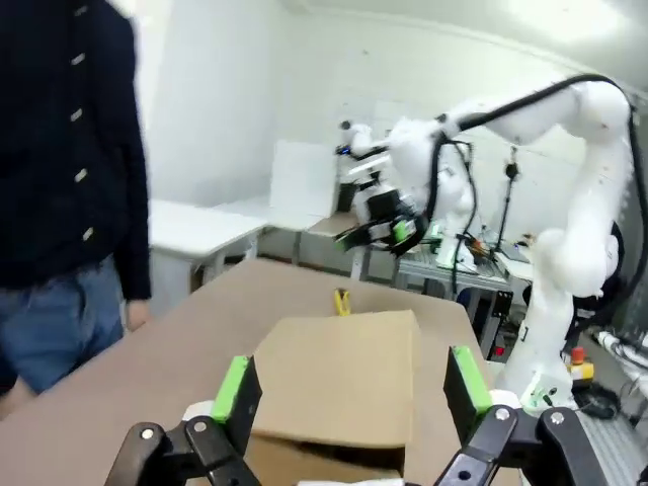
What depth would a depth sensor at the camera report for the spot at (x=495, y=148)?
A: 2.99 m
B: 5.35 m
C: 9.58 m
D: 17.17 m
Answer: A
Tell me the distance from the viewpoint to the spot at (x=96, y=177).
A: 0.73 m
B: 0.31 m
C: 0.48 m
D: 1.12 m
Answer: C
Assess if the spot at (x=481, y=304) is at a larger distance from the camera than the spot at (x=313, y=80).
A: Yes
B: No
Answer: B
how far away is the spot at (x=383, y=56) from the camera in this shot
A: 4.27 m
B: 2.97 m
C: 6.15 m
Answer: B
